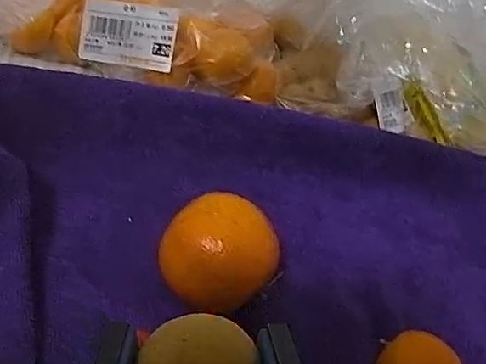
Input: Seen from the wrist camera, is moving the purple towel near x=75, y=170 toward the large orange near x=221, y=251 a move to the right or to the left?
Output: right
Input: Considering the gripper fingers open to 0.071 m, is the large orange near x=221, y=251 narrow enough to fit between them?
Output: yep
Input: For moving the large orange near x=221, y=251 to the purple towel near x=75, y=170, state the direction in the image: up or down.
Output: up
